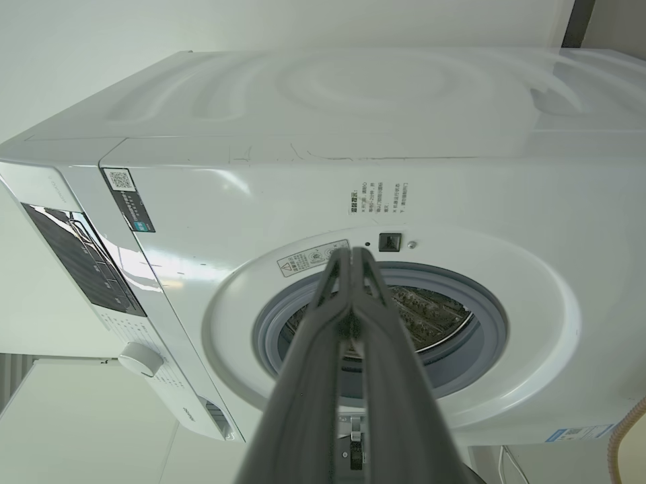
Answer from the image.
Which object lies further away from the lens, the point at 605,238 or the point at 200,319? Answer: the point at 200,319
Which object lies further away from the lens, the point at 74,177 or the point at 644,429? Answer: the point at 644,429
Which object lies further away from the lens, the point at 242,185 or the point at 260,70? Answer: the point at 260,70
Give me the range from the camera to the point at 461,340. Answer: approx. 0.526 m
